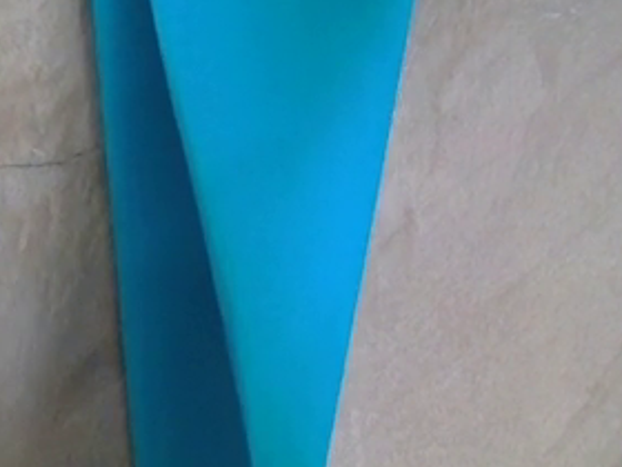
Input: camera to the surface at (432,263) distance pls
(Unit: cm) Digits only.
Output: 13.2
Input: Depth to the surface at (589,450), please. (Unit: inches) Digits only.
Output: 6.4
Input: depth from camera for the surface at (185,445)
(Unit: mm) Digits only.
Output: 94
